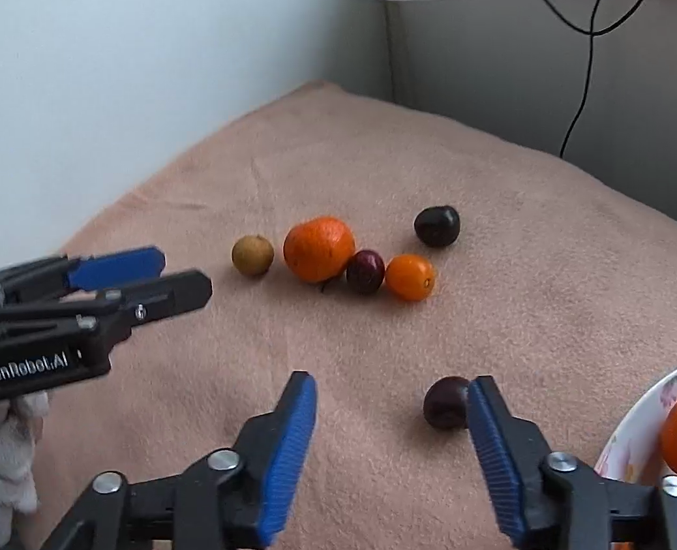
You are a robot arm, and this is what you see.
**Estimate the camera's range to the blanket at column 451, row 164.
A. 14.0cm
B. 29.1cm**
B

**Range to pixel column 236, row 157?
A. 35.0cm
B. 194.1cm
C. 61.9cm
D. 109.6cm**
A

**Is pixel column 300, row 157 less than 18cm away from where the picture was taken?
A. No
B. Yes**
A

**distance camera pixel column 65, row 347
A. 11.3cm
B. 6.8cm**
A

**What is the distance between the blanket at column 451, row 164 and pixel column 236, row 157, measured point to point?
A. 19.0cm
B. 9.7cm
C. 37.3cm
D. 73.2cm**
A

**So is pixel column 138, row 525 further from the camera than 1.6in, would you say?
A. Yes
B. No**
A

